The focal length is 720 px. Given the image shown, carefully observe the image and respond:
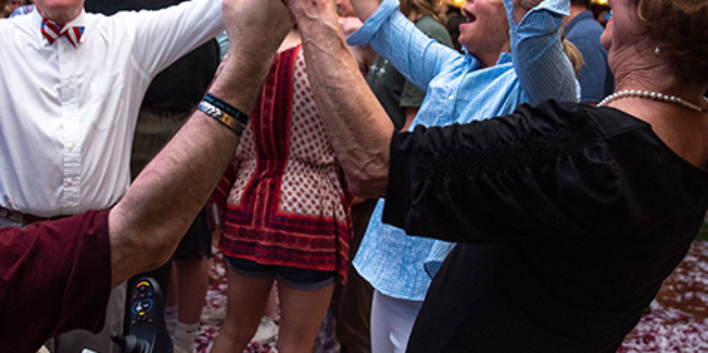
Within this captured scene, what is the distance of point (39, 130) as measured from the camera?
187 centimetres

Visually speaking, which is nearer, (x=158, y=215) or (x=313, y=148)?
(x=158, y=215)

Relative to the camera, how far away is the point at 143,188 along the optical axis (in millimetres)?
1002

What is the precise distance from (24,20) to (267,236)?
954 mm

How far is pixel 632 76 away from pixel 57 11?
61.9 inches

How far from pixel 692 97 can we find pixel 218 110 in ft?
2.12

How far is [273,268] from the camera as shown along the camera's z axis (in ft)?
7.36

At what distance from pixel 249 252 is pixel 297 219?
177mm

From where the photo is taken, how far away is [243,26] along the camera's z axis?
1062 millimetres

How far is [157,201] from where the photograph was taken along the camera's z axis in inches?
39.3

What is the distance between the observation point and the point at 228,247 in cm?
222

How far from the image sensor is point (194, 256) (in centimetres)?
296

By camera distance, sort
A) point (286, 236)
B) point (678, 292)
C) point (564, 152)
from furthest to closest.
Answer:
point (678, 292)
point (286, 236)
point (564, 152)

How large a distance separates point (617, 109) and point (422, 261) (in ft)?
2.78

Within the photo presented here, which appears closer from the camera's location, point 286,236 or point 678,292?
point 286,236

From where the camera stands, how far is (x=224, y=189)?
241 cm

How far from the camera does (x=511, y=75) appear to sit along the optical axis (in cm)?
162

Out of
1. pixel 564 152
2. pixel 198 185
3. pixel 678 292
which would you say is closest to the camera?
pixel 564 152

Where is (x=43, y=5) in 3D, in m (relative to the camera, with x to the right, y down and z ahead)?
(-0.88, -0.48, 1.94)

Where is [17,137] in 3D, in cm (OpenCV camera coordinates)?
(-92, -10, 189)

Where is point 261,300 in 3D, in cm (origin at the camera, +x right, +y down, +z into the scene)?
(-30, 39, 229)

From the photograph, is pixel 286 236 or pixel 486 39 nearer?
pixel 486 39

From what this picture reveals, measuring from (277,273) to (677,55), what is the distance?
1.51 m
